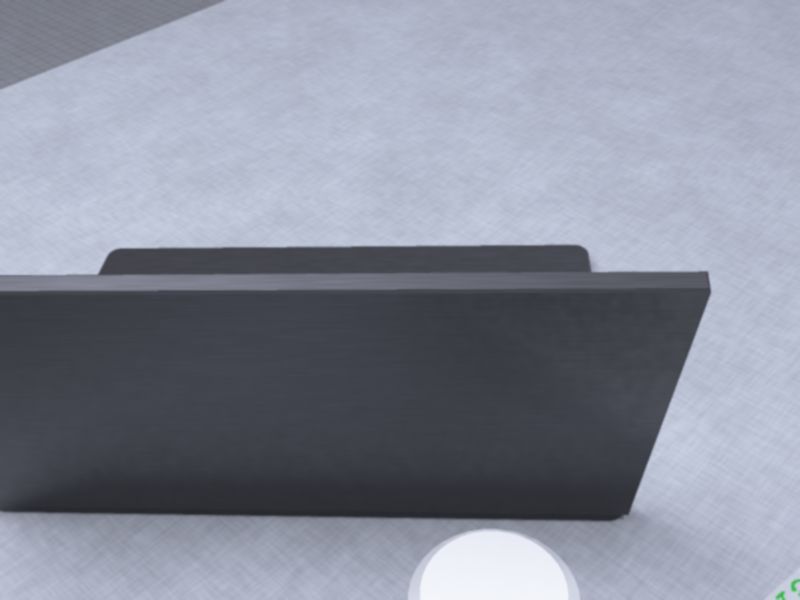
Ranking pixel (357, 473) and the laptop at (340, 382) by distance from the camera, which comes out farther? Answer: Pixel (357, 473) is farther.
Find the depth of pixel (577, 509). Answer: Close to 0.467 meters.
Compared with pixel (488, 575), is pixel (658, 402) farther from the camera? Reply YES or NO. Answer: YES.
